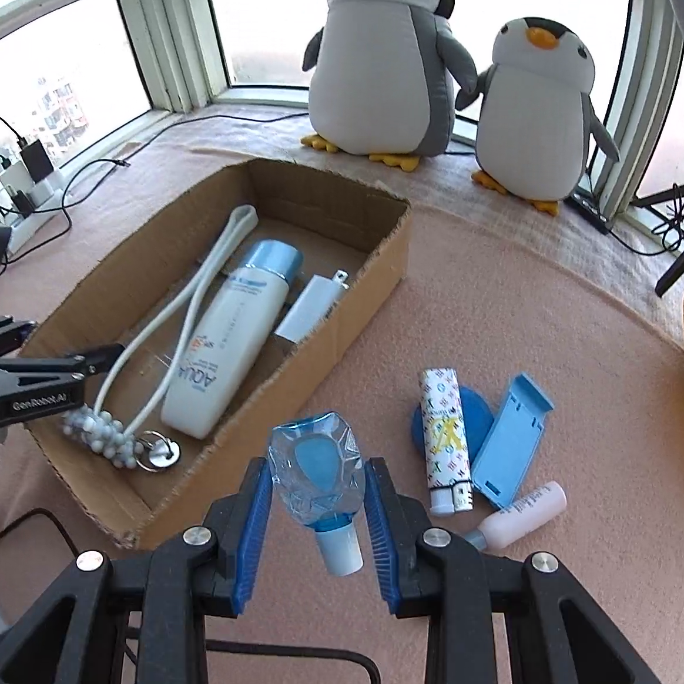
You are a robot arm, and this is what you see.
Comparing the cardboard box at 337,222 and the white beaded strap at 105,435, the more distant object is the cardboard box.
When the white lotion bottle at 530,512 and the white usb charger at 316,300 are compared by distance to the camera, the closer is the white lotion bottle.
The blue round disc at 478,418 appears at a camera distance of 0.194 m.
